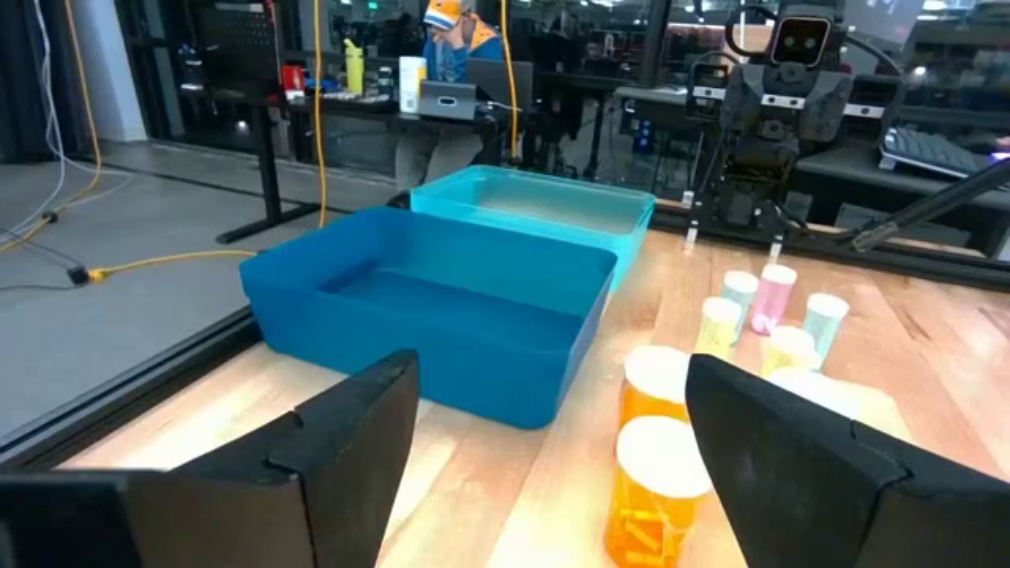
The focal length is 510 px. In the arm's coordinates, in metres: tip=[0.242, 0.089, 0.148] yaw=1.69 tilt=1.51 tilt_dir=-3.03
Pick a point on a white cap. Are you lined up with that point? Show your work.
White cap: at (660, 463)
Going straight down, the gripper lands: below the picture
Error right in the picture: about 0.064 m
Error up in the picture: about 0.084 m
Picture right, in the arm's axes = (cos(yaw), sin(yaw)) = (cos(1.69), sin(1.69)) = (-0.119, 0.993)
Picture up, in the arm's axes = (-sin(yaw), cos(yaw)) = (-0.993, -0.119)
Move = error right * picture right + error up * picture up = 0.064 * (-0.119, 0.993) + 0.084 * (-0.993, -0.119) = (-0.091, 0.054) m
Target = tip + move = (0.242, 0.089) + (-0.091, 0.054) = (0.151, 0.143) m
Length of the move = sqrt((-0.091)^2 + 0.054^2) = 0.106 m
Lined up (within 0.02 m)? 0.106 >= 0.02, so no
